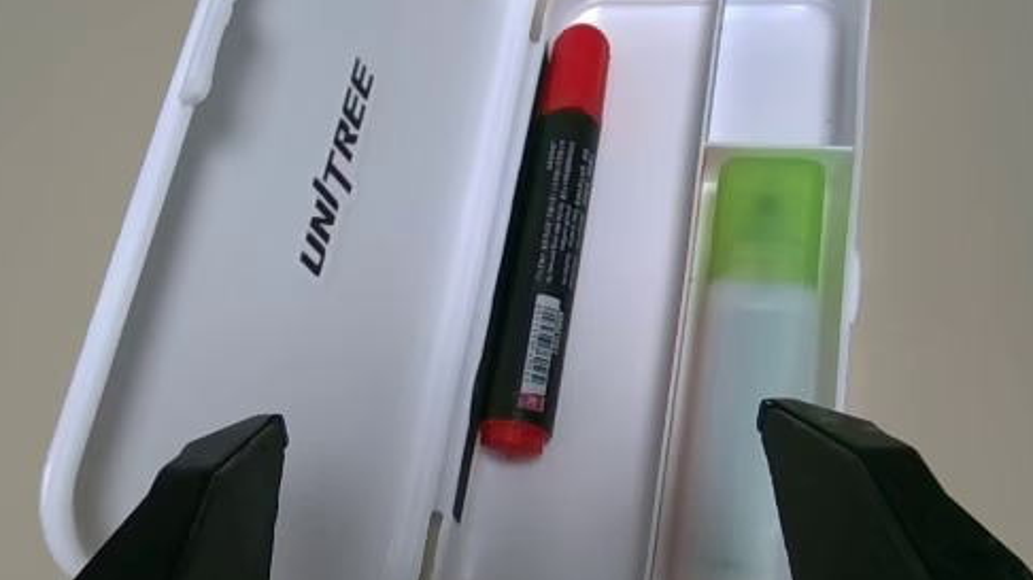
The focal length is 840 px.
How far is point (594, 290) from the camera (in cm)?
21.7
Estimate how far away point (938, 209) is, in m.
0.208
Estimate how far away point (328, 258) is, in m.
0.184
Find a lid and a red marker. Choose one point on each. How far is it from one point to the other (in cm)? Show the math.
Lid: pixel (281, 372), depth ≈ 17.4 cm
Red marker: pixel (545, 245), depth ≈ 21.1 cm
Offset across the image ≈ 6.7 cm
Depth offset = 21.1 − 17.4 = 3.7 cm
Total distance = √(offset across the image² + depth offset²) = √(6.7² + 3.7²) = 7.7 cm
